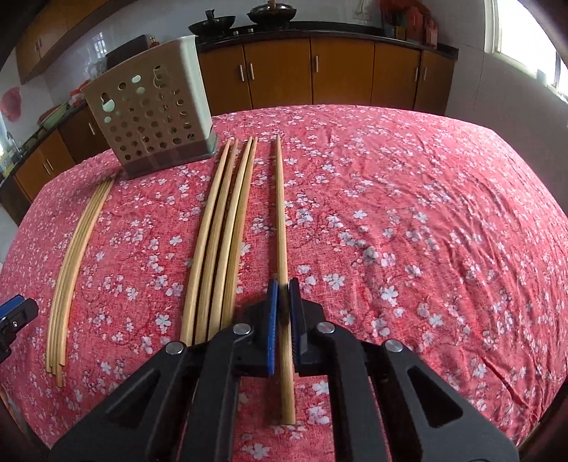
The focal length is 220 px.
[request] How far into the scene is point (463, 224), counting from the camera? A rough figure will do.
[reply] It's about 0.15 metres away.
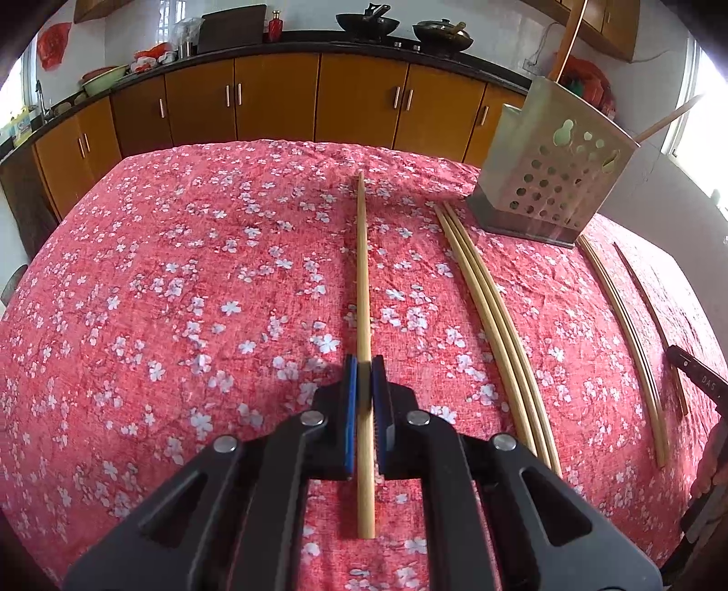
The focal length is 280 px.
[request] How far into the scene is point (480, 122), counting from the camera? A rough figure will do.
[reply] It's about 1.08 metres away.
